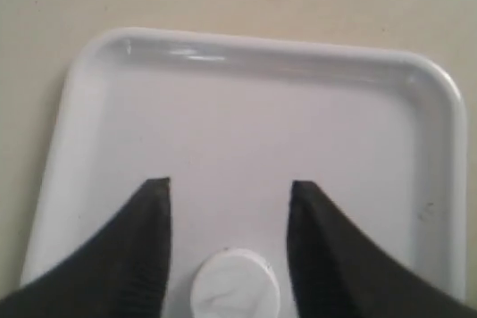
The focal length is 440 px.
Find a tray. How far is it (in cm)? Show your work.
Position in the image: (303, 79)
Edges: (45, 169), (465, 206)
Size in pixels = sqrt((465 - 45)**2 + (206 - 169)**2) = 422 px
Physical size ~ 20.7 cm
Depth = focal length * physical size / size in pixels = 440 * 20.7 / 422 = 21.6 cm
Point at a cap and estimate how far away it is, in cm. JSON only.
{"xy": [233, 292], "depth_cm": 20.2}
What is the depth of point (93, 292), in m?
0.07
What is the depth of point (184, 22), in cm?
24.2
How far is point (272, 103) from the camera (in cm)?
22.8
